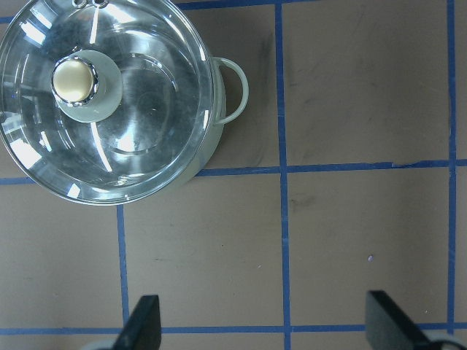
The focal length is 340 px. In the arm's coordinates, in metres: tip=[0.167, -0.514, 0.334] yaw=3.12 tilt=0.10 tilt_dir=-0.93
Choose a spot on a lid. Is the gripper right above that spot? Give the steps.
Lid: pixel (106, 101)
Going straight down, the gripper lands at: (258, 210)
Offset right in the picture ≈ -0.143 m
Offset up in the picture ≈ 0.129 m
Picture right, in the arm's axes = (cos(yaw), sin(yaw)) = (cos(3.12), sin(3.12)) = (-1.000, 0.022)
Picture up, in the arm's axes = (-sin(yaw), cos(yaw)) = (-0.022, -1.000)
Move = offset right · picture right + offset up · picture up = -0.143 · (-1.000, 0.022) + 0.129 · (-0.022, -1.000) = (0.140, -0.132) m
Target = tip + move = (0.167, -0.514) + (0.140, -0.132) = (0.307, -0.646) m
Length of the move = √(0.140² + (-0.132)²) = 0.192 m
Lined up (within 0.02 m)? 0.192 ≥ 0.02, so no
